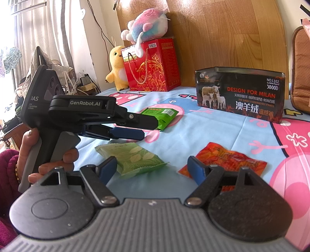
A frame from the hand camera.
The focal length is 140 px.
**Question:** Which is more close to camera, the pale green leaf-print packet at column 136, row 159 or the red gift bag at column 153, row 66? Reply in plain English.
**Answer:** Between the pale green leaf-print packet at column 136, row 159 and the red gift bag at column 153, row 66, the one closer to the camera is the pale green leaf-print packet.

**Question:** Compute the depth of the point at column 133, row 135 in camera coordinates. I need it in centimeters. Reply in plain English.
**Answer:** The range from the camera to the point at column 133, row 135 is 23.6 cm.

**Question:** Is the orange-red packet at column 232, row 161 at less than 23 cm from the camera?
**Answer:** Yep

